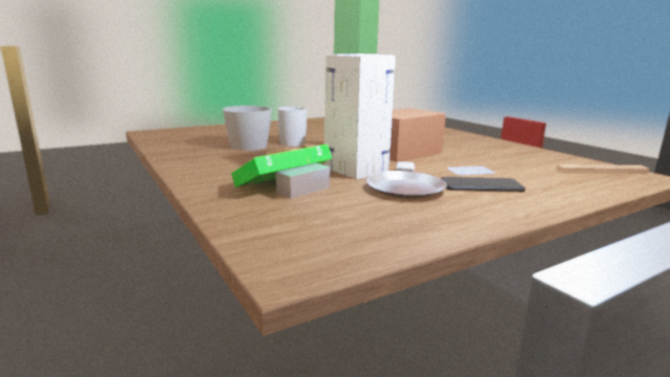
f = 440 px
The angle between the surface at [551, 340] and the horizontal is 90 degrees.
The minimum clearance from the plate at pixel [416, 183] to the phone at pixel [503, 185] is 9 mm.
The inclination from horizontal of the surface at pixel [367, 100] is 90 degrees.
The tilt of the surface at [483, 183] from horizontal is 2 degrees.
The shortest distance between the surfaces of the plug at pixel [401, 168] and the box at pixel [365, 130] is 16 mm.
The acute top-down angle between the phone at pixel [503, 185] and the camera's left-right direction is 1 degree.
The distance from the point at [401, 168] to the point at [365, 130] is 117 mm.
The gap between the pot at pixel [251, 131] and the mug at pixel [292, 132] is 21 mm.
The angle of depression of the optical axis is 18 degrees.
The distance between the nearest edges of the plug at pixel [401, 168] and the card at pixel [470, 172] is 77 mm.
